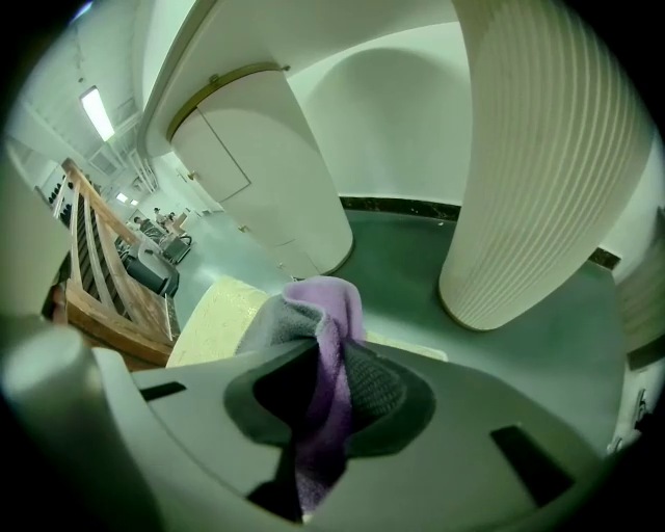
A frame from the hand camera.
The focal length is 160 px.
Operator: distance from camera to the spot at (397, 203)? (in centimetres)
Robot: 72.6
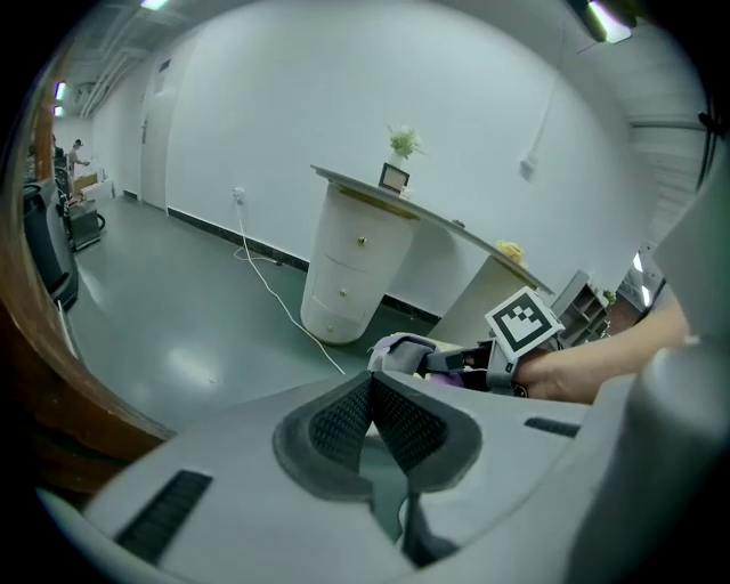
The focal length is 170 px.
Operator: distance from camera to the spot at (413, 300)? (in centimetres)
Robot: 128.5
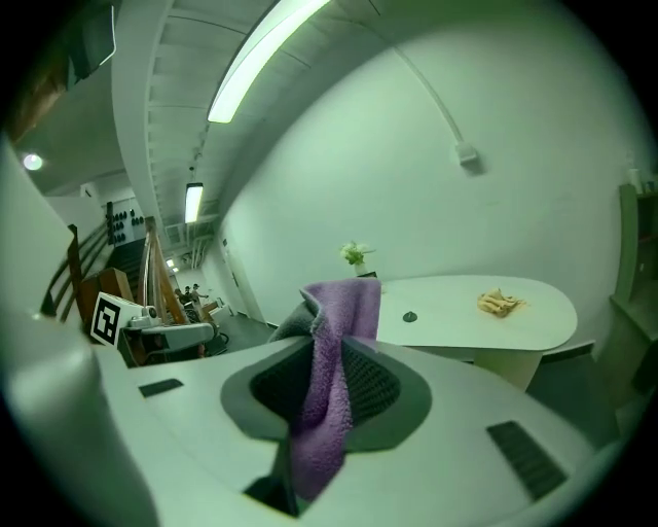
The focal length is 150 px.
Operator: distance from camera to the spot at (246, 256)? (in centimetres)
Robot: 228.7
